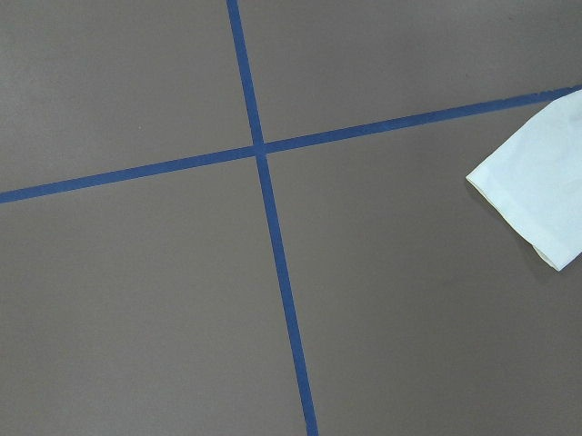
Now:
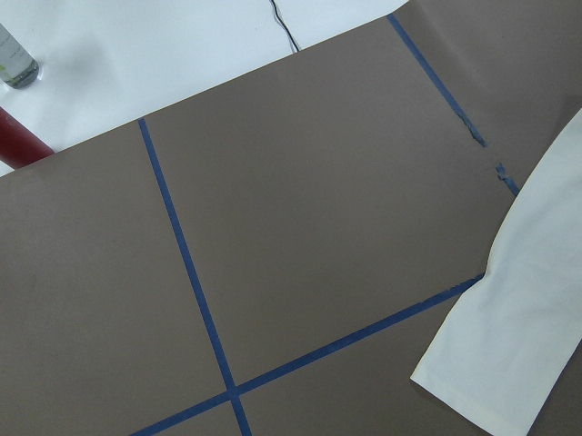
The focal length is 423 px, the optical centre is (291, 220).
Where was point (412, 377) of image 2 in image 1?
[468, 176]
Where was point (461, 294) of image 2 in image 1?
[551, 101]
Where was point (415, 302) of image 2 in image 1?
[496, 97]
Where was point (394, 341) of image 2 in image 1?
[459, 134]
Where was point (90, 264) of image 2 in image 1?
out of view
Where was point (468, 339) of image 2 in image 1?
[544, 151]
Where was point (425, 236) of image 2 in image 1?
[531, 23]
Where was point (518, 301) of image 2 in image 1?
out of view
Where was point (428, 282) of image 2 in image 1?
[519, 77]
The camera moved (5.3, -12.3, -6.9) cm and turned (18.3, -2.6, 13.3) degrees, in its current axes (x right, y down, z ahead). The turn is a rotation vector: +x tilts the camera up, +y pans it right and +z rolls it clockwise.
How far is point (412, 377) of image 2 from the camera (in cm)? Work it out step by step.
In image 1: (468, 176)
Lens distortion: small
Corrected for the turn = (468, 176) rotated by (-18.3, 2.6, -13.3) degrees = (492, 269)
Shift in y = 269 - 377 = -108 px
Pixels from centre = 269 - 220 = 49 px
Depth = (focal length * move down - pixels from centre * move ahead) / shift = (423 * (-12.3) - 49 * (-6.9)) / (-108) = (-5202.9 - (-338.1)) / (-108) = -4864.8 / (-108) = 45.0 cm
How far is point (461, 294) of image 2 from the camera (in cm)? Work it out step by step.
In image 1: (551, 101)
Lens distortion: small
Corrected for the turn = (551, 101) rotated by (-18.3, 2.6, -13.3) degrees = (544, 180)
Shift in y = 180 - 294 = -114 px
Pixels from centre = 180 - 220 = -40 px
Depth = (focal length * move down - pixels from centre * move ahead) / shift = (423 * (-12.3) - (-40) * (-6.9)) / (-114) = (-5202.9 - 276) / (-114) = -5478.9 / (-114) = 48.1 cm
